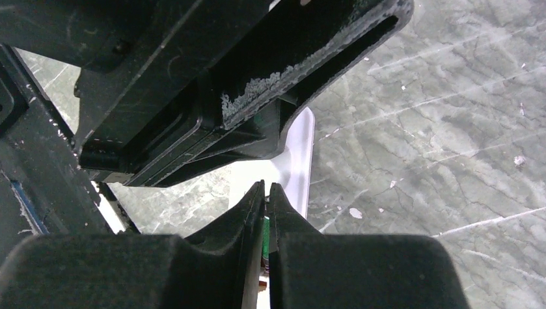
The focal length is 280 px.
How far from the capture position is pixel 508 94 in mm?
156

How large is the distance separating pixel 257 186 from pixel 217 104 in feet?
0.218

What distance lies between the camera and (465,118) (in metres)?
0.161

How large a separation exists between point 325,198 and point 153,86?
13.8 centimetres

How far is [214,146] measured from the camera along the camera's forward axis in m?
0.104

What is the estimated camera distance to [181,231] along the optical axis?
8.02 inches

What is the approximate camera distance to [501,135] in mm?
156

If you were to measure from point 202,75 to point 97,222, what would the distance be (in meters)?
0.198

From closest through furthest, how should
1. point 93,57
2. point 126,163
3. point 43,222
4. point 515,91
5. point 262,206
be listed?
point 93,57
point 126,163
point 262,206
point 515,91
point 43,222

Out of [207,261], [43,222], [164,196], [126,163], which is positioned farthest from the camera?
[43,222]

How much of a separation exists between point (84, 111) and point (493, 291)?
21.4cm

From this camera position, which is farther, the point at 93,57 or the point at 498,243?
the point at 498,243

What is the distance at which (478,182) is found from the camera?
0.159 meters

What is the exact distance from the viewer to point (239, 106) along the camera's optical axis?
0.073m

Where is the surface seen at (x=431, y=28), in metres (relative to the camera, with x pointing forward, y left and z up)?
(0.165, -0.094, 0.075)

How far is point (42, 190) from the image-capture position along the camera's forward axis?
231 millimetres

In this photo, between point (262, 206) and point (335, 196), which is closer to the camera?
point (262, 206)

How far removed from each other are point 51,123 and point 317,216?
0.226m

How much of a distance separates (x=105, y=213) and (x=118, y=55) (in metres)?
0.194

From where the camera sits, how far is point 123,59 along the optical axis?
0.212 feet

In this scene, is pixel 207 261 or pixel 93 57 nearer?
pixel 207 261

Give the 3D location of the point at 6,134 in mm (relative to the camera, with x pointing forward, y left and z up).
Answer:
(240, 225, 17)

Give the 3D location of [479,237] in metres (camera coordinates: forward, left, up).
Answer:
(0.159, -0.119, -0.047)
